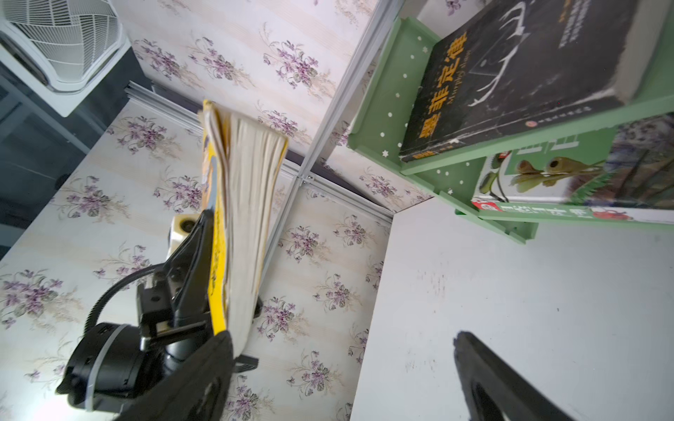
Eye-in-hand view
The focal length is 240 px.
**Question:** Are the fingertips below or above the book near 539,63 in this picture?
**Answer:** below

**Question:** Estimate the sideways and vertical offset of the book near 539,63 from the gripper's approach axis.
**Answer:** 129 millimeters to the right, 99 millimeters up

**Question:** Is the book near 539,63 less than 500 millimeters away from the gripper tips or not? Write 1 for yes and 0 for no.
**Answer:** 1

